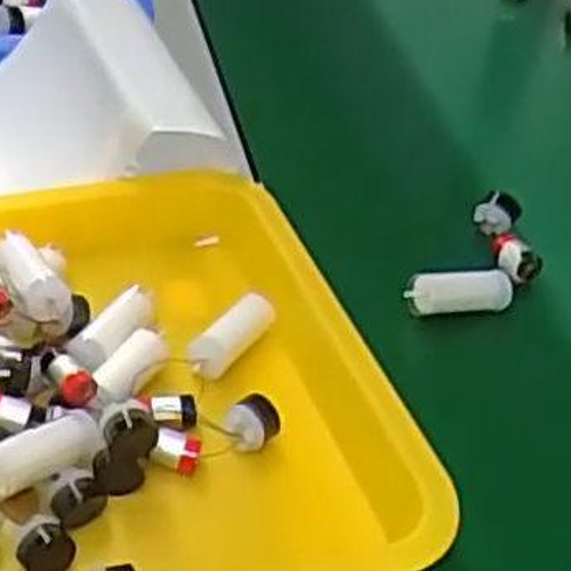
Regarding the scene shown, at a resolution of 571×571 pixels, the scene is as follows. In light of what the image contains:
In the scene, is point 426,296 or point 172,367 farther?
point 426,296

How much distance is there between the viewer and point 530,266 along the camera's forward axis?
23.24 inches

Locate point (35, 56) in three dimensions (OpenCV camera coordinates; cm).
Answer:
(-15.1, -13.8, 63.3)

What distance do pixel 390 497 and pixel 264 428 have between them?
67mm

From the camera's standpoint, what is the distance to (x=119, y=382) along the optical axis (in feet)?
1.585

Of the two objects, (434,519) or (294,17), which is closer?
(434,519)

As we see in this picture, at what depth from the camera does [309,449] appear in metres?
0.460

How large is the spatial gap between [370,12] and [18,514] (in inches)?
33.54

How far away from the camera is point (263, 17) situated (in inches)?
45.32

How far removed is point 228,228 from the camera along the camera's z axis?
0.571 meters

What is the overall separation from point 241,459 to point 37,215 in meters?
0.175

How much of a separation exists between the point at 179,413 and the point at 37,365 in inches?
2.62

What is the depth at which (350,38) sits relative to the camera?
1208 mm

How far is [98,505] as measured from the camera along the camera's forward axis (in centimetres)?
42.5

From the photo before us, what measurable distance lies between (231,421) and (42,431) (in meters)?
0.084

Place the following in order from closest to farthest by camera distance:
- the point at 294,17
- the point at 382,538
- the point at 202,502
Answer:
the point at 382,538, the point at 202,502, the point at 294,17

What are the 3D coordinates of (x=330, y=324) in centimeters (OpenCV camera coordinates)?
(2.0, 1.8, 49.2)

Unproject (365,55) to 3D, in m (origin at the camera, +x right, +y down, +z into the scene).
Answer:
(0.091, -0.264, 1.239)

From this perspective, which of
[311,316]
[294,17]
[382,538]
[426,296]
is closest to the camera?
[382,538]

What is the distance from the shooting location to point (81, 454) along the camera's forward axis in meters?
0.425

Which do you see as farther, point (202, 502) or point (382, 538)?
point (202, 502)

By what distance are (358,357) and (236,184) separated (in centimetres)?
14.4

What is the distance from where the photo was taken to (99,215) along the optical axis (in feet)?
1.834
